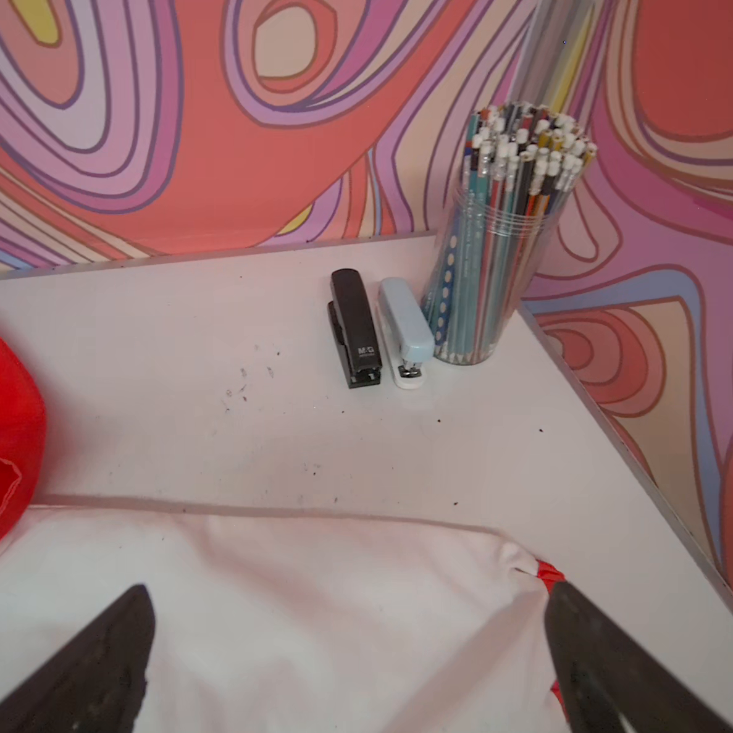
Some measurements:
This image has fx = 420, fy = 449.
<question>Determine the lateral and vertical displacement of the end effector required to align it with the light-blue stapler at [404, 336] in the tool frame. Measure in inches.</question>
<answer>right 1.4in, down 1.9in</answer>
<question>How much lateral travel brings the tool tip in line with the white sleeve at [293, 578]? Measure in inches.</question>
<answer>left 1.8in</answer>
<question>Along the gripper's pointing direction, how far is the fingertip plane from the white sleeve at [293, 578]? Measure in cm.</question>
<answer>12.5cm</answer>
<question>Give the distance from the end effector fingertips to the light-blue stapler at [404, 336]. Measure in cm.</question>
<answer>27.7cm</answer>
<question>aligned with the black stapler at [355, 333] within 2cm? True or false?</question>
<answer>false</answer>
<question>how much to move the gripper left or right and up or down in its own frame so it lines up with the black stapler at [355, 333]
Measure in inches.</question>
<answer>left 0.3in, down 1.9in</answer>
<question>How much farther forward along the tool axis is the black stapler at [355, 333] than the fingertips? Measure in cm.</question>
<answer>27.8cm</answer>
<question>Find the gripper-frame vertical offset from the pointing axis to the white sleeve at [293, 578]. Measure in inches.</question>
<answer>down 5.9in</answer>
